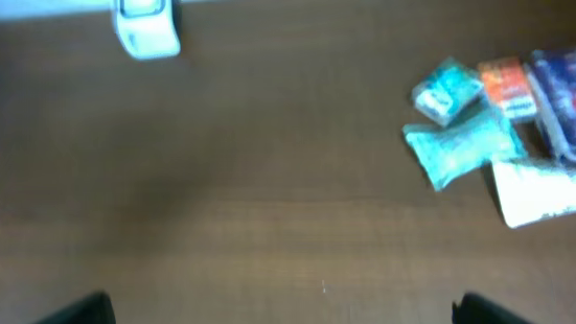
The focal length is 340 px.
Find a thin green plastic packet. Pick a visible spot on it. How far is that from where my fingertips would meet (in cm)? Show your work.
Where the fingertips would meet: at (279, 311), depth: about 9.5 cm
Thin green plastic packet: at (479, 140), depth: about 40.7 cm
Forward = object depth - fingertip depth = 40.7 - 9.5 = 31.2 cm
Right of the fingertips: about 24.1 cm
Down from the fingertips: about -9.1 cm
Straight-line distance = sqrt(forward^2 + right^2 + down^2) = sqrt(31.2^2 + 24.1^2 + (-9.1)^2) = 40.5 cm
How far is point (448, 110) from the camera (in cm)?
42.9
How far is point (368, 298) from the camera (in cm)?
37.5
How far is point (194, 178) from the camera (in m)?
0.46
